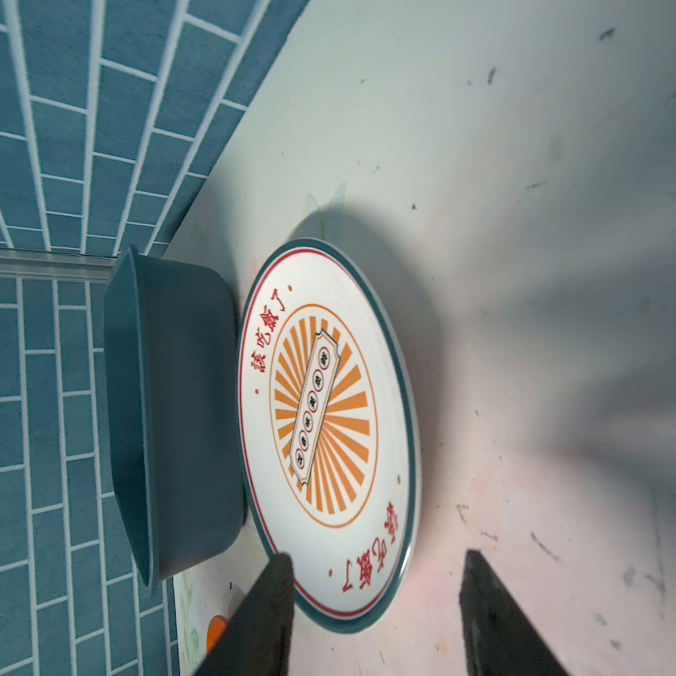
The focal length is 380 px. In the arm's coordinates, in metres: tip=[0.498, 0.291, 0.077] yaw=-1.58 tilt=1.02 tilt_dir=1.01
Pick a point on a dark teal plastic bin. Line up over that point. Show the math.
Dark teal plastic bin: pixel (167, 308)
Going straight down, the gripper lands at: (499, 514)
Gap right in the picture ≈ -0.221 m
Gap up in the picture ≈ 0.080 m
Picture right, in the arm's axes = (cos(yaw), sin(yaw)) = (cos(-1.58), sin(-1.58)) = (-0.009, -1.000)
Picture up, in the arm's axes = (-sin(yaw), cos(yaw)) = (1.000, -0.009)
Move = gap right · picture right + gap up · picture up = -0.221 · (-0.009, -1.000) + 0.080 · (1.000, -0.009) = (0.082, 0.220) m
New position = tip + move = (0.498, 0.291) + (0.082, 0.220) = (0.580, 0.511) m
Distance to move = √(0.082² + 0.220²) = 0.235 m
Lined up already (within 0.02 m)? 0.235 ≥ 0.02, so no
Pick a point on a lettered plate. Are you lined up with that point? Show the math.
Lettered plate: pixel (325, 402)
Going straight down, the gripper lands at: (499, 514)
Gap right in the picture ≈ -0.101 m
Gap up in the picture ≈ 0.026 m
Picture right, in the arm's axes = (cos(yaw), sin(yaw)) = (cos(-1.58), sin(-1.58)) = (-0.009, -1.000)
Picture up, in the arm's axes = (-sin(yaw), cos(yaw)) = (1.000, -0.009)
Move = gap right · picture right + gap up · picture up = -0.101 · (-0.009, -1.000) + 0.026 · (1.000, -0.009) = (0.027, 0.101) m
New position = tip + move = (0.498, 0.291) + (0.027, 0.101) = (0.525, 0.392) m
Distance to move = √(0.027² + 0.101²) = 0.105 m
Lined up (within 0.02 m)? 0.105 ≥ 0.02, so no
